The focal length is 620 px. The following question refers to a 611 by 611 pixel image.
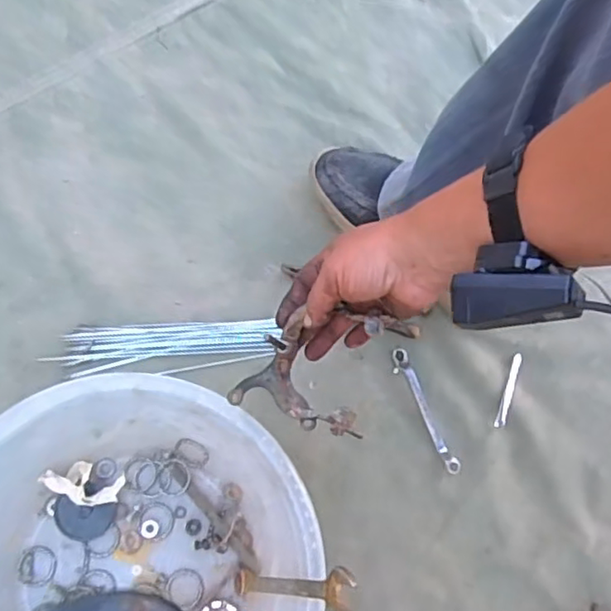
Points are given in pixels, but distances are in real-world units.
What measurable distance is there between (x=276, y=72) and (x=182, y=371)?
1.269 feet

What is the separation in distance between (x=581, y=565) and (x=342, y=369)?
0.311 metres

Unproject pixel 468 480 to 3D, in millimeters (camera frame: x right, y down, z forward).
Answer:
(169, 182, 649)

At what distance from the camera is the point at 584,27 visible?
14.74 inches

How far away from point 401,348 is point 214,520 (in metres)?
0.263

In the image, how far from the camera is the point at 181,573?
613mm

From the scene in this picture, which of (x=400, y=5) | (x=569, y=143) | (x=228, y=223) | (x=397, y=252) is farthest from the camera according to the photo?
(x=400, y=5)

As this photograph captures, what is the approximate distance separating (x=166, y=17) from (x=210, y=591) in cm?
67.0

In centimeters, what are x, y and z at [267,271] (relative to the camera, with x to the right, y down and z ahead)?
(-4.2, -3.8, 70.1)

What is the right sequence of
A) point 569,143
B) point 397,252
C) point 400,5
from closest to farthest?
point 569,143 → point 397,252 → point 400,5

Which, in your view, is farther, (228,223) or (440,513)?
(228,223)

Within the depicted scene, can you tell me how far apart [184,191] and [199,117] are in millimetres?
100

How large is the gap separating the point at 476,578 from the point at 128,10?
771 mm

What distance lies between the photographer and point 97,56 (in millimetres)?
754

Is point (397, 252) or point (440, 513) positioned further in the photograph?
point (440, 513)

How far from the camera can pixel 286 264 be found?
2.288ft

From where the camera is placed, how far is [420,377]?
676 mm

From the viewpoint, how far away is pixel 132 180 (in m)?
0.731

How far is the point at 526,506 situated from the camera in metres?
0.645

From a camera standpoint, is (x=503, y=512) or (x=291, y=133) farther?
(x=291, y=133)

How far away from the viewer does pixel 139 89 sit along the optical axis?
761 mm

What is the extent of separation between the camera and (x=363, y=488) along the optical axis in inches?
25.75

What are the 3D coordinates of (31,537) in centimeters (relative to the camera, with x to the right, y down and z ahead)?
(-26.5, 22.4, 60.3)
